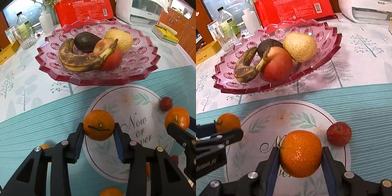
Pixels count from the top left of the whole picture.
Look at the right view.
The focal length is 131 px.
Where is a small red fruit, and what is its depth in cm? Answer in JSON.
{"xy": [338, 133], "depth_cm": 15.7}
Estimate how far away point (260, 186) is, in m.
0.070
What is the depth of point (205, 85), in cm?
34.0
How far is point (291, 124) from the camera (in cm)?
20.6
